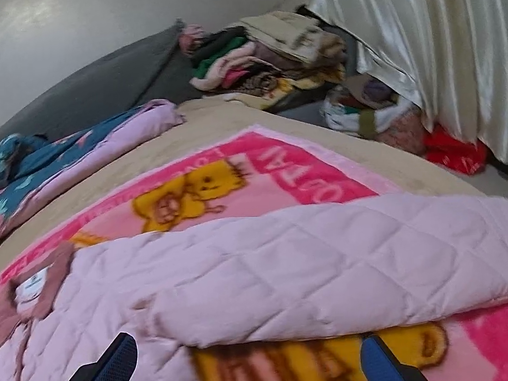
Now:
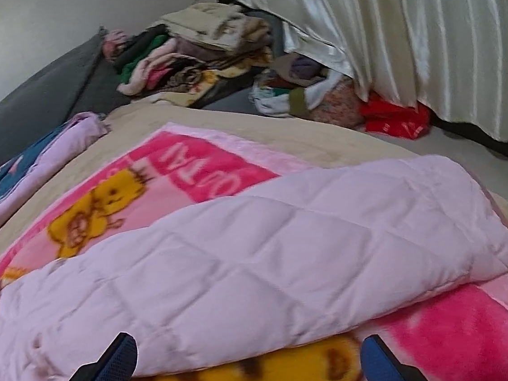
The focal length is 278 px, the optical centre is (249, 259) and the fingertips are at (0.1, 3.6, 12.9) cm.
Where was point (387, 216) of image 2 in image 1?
[468, 240]
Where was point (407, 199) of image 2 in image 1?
[482, 230]
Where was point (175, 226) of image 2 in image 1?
[297, 220]
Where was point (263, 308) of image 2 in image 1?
[386, 292]
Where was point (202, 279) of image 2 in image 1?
[334, 265]
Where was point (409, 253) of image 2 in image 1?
[483, 270]
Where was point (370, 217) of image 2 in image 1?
[456, 239]
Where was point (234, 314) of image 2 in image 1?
[364, 295]
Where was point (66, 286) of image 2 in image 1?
[175, 256]
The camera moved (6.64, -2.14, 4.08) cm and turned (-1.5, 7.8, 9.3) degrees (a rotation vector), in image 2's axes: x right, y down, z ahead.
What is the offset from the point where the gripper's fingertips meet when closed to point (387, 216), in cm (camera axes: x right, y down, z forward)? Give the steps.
Same point in image 1: (468, 240)
Lens distortion: too large to triangulate
Estimated depth ≈ 16.6 cm
Right of the camera ≈ 9.1 cm
Down from the camera ≈ -2.8 cm
Offset = (right, down, depth) - fingertips = (9.1, -2.8, 16.6) - (0.1, 3.6, 12.9) = (9.0, -6.4, 3.7) cm
Would the fingertips close on that exact spot? no
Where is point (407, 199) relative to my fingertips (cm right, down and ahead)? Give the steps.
Same point in image 1: (482, 230)
Lens distortion: too large to triangulate
Estimated depth ≈ 17.0 cm
Right of the camera ≈ 11.2 cm
Down from the camera ≈ -4.2 cm
Offset = (right, down, depth) - fingertips = (11.2, -4.2, 17.0) - (0.1, 3.6, 12.9) = (11.1, -7.8, 4.1) cm
Would the fingertips close on that exact spot? no
